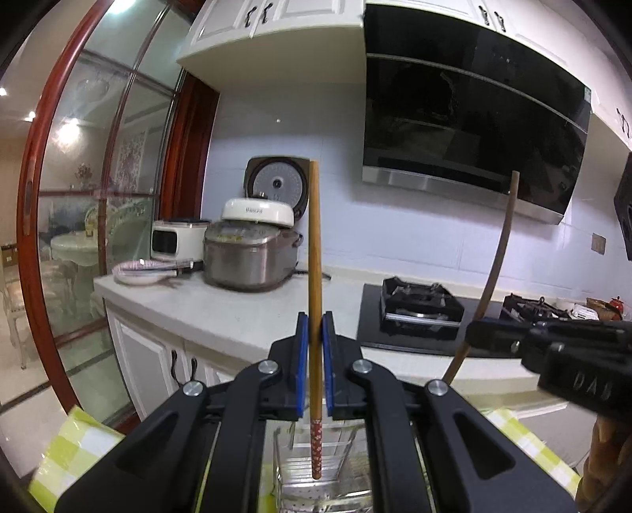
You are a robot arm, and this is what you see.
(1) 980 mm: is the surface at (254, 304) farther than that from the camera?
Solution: No
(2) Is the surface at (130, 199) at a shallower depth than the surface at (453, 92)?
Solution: No
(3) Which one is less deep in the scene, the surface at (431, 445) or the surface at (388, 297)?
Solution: The surface at (431, 445)
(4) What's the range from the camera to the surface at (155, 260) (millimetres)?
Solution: Approximately 703 mm
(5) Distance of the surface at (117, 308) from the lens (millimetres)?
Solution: Approximately 524 mm
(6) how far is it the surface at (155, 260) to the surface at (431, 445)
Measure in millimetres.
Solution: Approximately 875 mm
